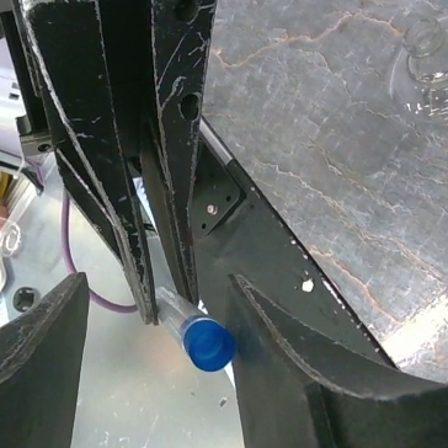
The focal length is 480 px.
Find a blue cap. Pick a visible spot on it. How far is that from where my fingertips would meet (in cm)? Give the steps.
Where the fingertips would meet: pixel (156, 283), depth ≈ 14.9 cm
Blue cap: pixel (209, 345), depth ≈ 13.0 cm
Forward = object depth - fingertip depth = 13.0 - 14.9 = -1.9 cm
Right of the fingertips ≈ 1.5 cm
Down from the fingertips ≈ 1.4 cm
Straight-line distance = sqrt(forward^2 + right^2 + down^2) = sqrt((-1.9)^2 + 1.5^2 + 1.4^2) = 2.8 cm
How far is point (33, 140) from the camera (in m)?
0.209
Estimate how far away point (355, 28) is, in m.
0.437
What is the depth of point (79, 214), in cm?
71.0
